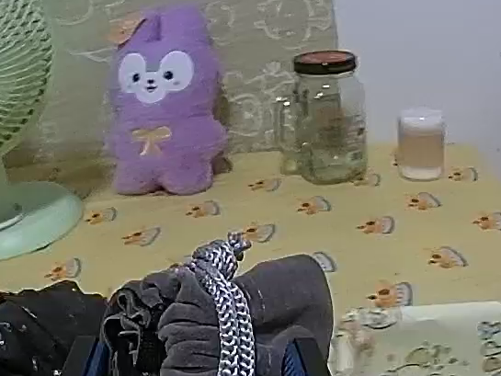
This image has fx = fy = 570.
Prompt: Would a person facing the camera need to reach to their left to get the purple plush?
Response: no

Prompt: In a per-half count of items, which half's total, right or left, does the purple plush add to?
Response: left

